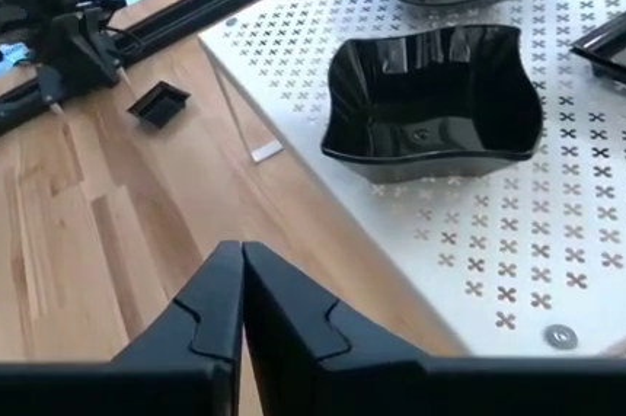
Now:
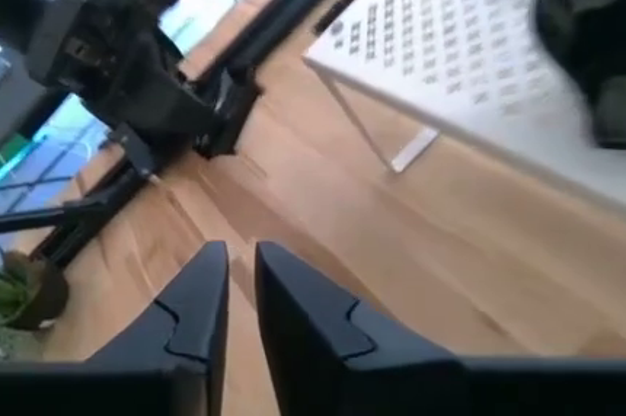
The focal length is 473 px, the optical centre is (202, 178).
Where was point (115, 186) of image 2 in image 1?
[16, 104]
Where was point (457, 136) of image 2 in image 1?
[273, 131]
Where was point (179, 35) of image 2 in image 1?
out of view
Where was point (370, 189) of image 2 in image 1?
[230, 169]
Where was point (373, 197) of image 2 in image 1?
[229, 176]
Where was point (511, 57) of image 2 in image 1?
hidden
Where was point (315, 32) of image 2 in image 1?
hidden
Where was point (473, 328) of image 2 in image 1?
hidden
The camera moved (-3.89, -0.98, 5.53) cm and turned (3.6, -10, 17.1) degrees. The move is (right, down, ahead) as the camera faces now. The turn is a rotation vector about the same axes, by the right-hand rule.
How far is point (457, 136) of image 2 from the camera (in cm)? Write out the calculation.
In image 1: (273, 131)
Lens distortion: small
With the camera's turn undone = (273, 131) rotated by (-3.6, 10, -17.1) degrees = (345, 127)
Disparity in x = 345 - 457 = -112 px
Pixels from centre = 345 - 202 = 143 px
Depth = (focal length · move right - pixels from centre · move ahead) / disparity = (473 · (-3.89) - 143 · 5.53) / (-112) = (-1839.97 - 790.79) / (-112) = -2630.76 / (-112) = 23.5 cm
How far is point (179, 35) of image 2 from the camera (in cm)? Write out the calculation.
In image 1: out of view, so can't triangulate
Estimated depth ≈ 299.1 cm
